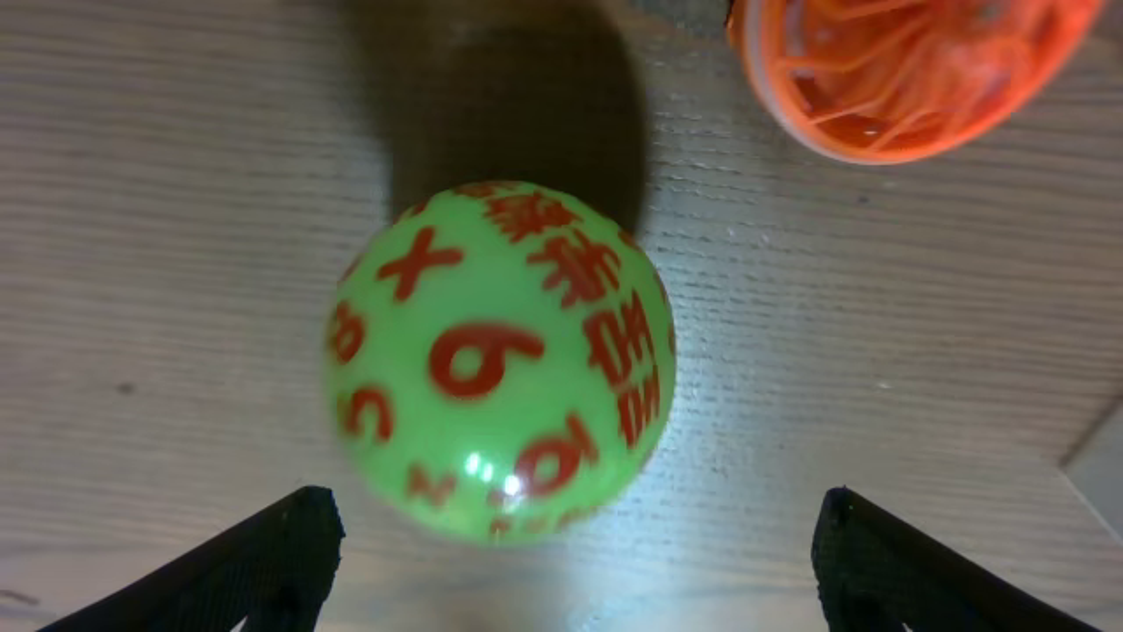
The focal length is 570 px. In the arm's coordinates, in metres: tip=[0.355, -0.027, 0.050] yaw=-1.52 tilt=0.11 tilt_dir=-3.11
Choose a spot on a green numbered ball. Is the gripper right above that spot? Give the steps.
Green numbered ball: at (500, 327)
Spot straight below the gripper: (559, 518)
Gap right in the picture ≈ -0.008 m
Gap up in the picture ≈ 0.036 m
Picture right, in the arm's axes = (cos(yaw), sin(yaw)) = (cos(-1.52), sin(-1.52)) = (0.051, -0.999)
Picture up, in the arm's axes = (-sin(yaw), cos(yaw)) = (0.999, 0.051)
Move = gap right * picture right + gap up * picture up = -0.008 * (0.051, -0.999) + 0.036 * (0.999, 0.051) = (0.036, 0.010) m
Goal = tip + move = (0.355, -0.027) + (0.036, 0.010) = (0.391, -0.017) m
Length of the move = sqrt(0.036^2 + 0.010^2) = 0.037 m
Lined up (within 0.02 m)? 0.037 >= 0.02, so no
